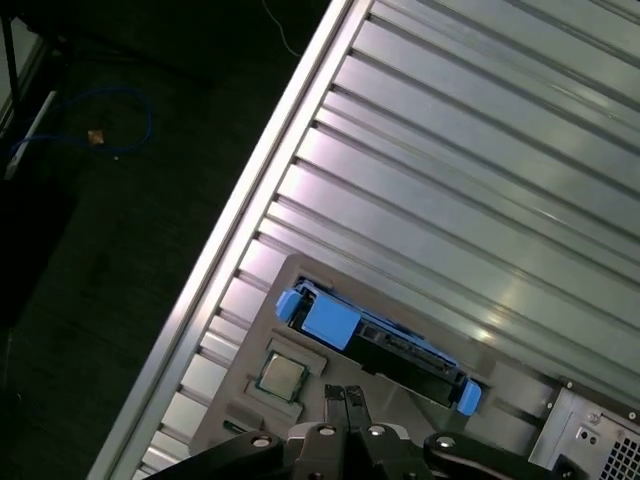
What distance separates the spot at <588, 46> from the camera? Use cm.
38.0
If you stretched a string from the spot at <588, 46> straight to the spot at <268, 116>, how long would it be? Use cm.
94.9
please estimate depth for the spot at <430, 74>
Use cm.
37.9
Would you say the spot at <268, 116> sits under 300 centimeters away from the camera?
Yes
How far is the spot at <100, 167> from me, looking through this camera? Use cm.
119.5
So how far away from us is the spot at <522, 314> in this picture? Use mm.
372
